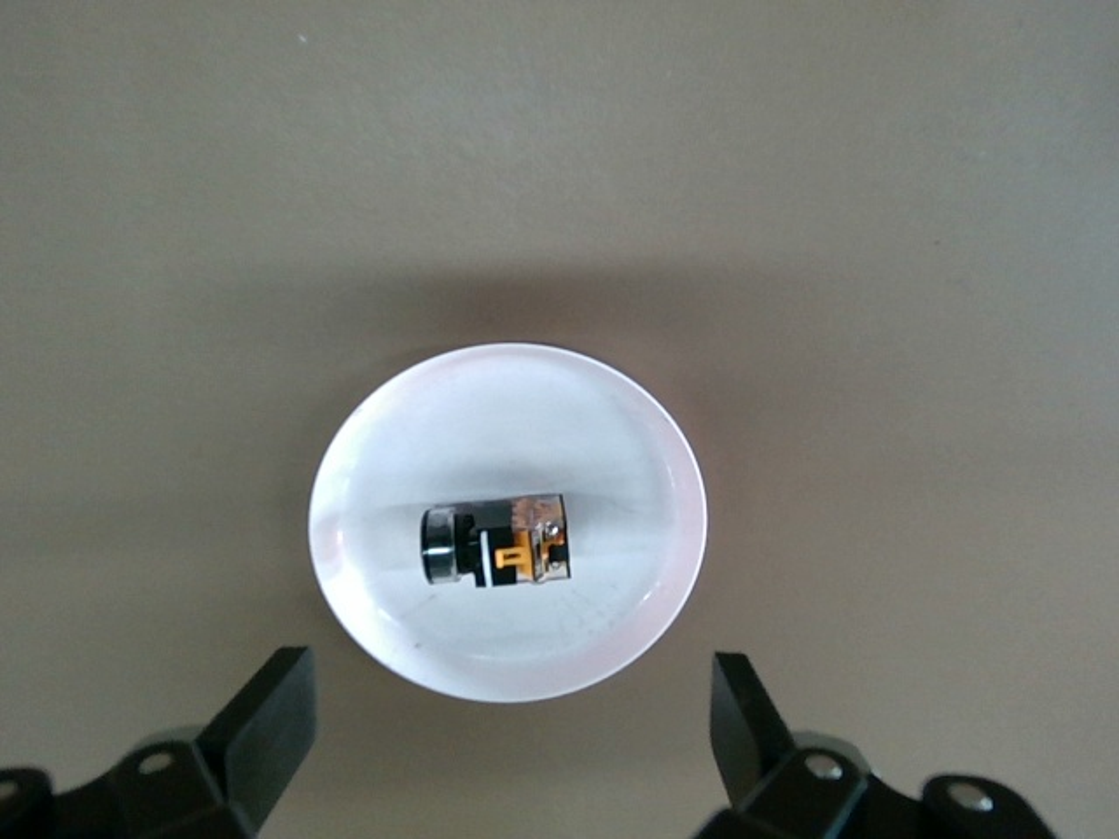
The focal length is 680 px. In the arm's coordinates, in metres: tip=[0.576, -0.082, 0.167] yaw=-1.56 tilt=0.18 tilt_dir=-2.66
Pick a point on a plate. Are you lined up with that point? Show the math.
Plate: pixel (492, 420)
Going straight down, the gripper lands at: (508, 454)
Gap right in the picture ≈ -0.007 m
Gap up in the picture ≈ 0.017 m
Picture right, in the arm's axes = (cos(yaw), sin(yaw)) = (cos(-1.56), sin(-1.56)) = (0.011, -1.000)
Picture up, in the arm's axes = (-sin(yaw), cos(yaw)) = (1.000, 0.011)
Move = gap right * picture right + gap up * picture up = -0.007 * (0.011, -1.000) + 0.017 * (1.000, 0.011) = (0.017, 0.007) m
Target = tip + move = (0.576, -0.082) + (0.017, 0.007) = (0.593, -0.075) m
Distance to move = sqrt(0.017^2 + 0.007^2) = 0.018 m
Lined up (within 0.02 m)? 0.018 < 0.02, so yes
